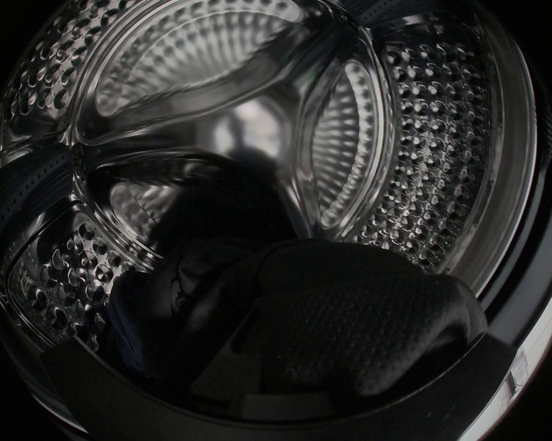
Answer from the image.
- Let me know the depth of the spot at pixel x=276, y=84. Roughly is fine. Say it as you would aloud.
- Eleven centimetres
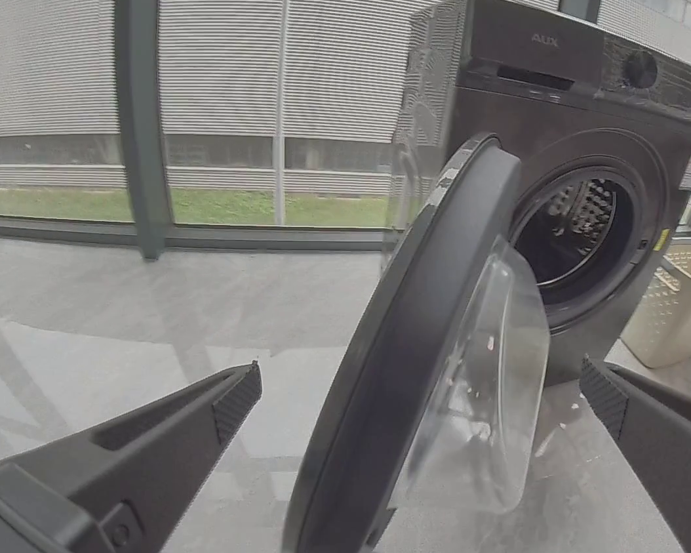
- Let me know the depth of the spot at pixel x=125, y=399. Roughly is fine. Say it as you would aloud.
- Seventy-seven centimetres
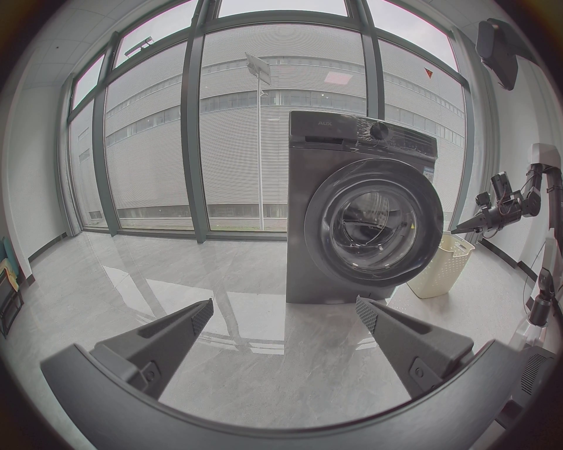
- Let me know the depth of the spot at pixel x=221, y=228. Roughly is fine. Say it as you would aloud.
- One hundred forty centimetres
